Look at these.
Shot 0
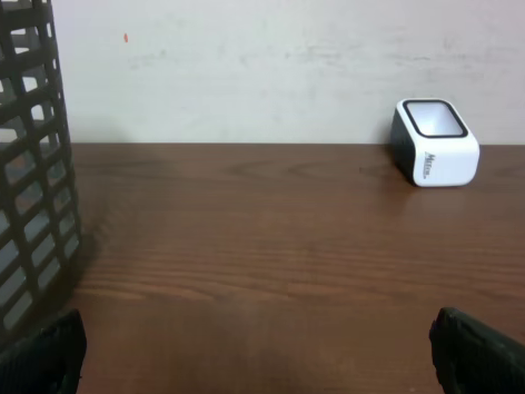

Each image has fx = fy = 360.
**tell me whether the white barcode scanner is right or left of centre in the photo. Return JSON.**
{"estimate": "right"}

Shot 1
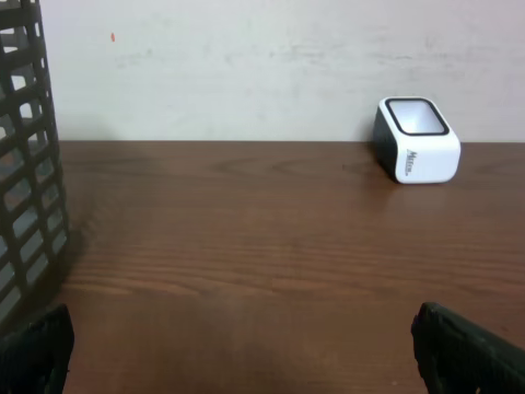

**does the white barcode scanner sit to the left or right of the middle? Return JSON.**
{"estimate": "right"}

